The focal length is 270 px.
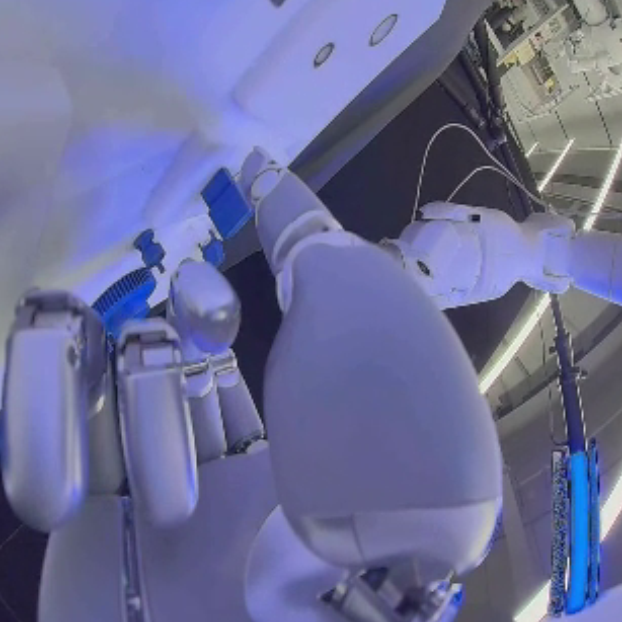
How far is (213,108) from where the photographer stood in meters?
0.096

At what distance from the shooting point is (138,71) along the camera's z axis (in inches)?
2.12

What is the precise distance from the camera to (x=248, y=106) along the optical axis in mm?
102

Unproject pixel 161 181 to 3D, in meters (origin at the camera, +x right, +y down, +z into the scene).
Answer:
(-0.069, -0.048, 0.107)

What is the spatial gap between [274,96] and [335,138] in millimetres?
225

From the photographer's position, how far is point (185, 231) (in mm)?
185

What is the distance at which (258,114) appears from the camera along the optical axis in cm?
11.4

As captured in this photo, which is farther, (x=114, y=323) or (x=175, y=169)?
(x=114, y=323)

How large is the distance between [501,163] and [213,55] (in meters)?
0.728

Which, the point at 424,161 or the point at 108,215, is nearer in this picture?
the point at 108,215

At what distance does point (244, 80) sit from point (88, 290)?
0.429 feet

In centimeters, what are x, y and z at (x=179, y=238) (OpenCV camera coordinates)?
(-9.8, -4.3, 18.3)

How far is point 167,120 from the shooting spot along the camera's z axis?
3.16 inches

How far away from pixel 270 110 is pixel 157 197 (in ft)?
0.218

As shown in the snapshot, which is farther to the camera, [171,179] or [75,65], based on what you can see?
[171,179]

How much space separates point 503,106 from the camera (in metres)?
0.486

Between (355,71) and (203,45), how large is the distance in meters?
0.127

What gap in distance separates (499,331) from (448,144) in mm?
976

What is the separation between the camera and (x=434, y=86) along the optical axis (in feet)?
1.776

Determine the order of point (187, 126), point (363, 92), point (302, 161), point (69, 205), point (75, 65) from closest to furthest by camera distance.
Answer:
1. point (75, 65)
2. point (69, 205)
3. point (187, 126)
4. point (363, 92)
5. point (302, 161)

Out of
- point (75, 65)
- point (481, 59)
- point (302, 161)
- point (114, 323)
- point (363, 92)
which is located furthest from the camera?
point (481, 59)

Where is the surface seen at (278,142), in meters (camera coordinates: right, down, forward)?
(-0.021, -0.093, 0.173)

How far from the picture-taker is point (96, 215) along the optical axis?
0.282ft
